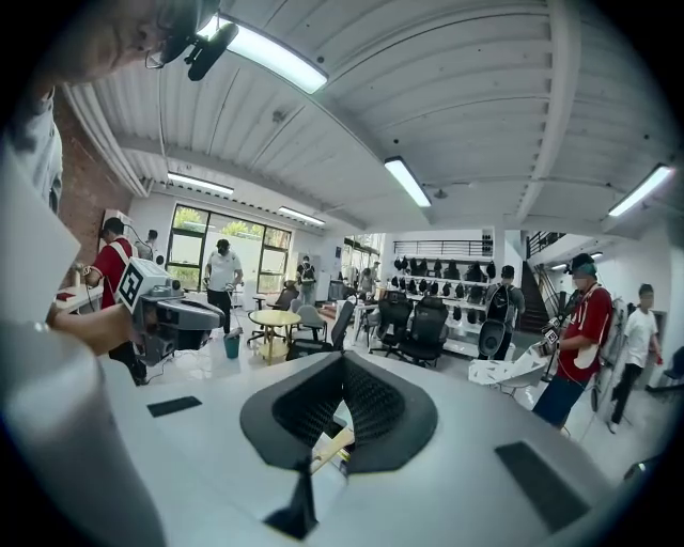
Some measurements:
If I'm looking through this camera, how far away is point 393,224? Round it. 163 inches
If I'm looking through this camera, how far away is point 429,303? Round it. 92 inches
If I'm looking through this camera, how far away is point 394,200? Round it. 118 inches
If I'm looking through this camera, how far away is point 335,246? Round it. 227 inches
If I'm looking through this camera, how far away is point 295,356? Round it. 57 inches
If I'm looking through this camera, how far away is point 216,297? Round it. 85 inches
